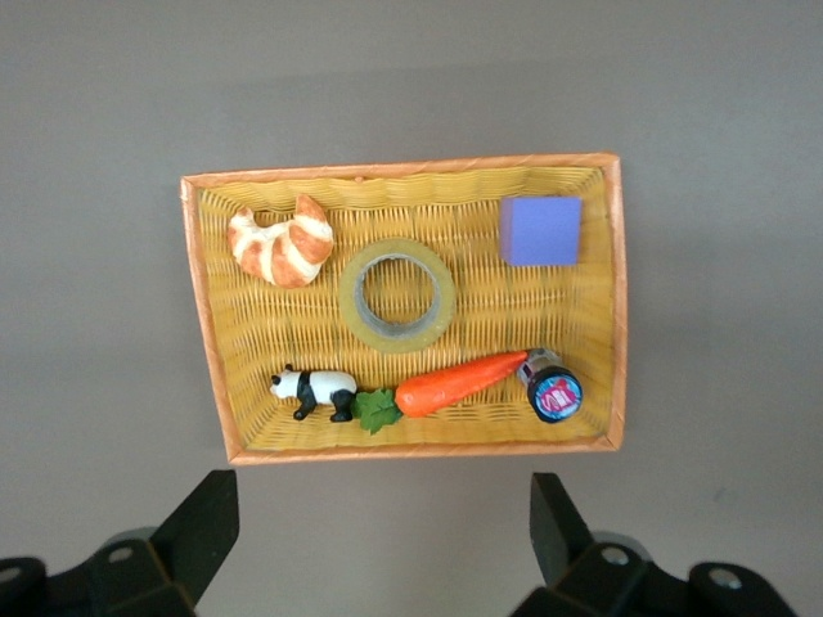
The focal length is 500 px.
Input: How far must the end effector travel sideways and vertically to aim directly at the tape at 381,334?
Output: left by 2.4 cm; up by 1.4 cm
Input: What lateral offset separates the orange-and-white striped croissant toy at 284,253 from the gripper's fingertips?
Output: left by 11.3 cm
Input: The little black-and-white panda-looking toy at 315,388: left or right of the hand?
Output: left
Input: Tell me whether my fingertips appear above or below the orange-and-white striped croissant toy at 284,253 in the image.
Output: below
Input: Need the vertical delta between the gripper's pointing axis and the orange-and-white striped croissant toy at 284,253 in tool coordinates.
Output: up by 9.2 cm
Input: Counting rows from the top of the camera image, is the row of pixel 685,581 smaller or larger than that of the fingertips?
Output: larger
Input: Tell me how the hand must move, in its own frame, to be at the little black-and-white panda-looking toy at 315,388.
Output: left by 9.3 cm; down by 4.5 cm; forward by 34.6 cm
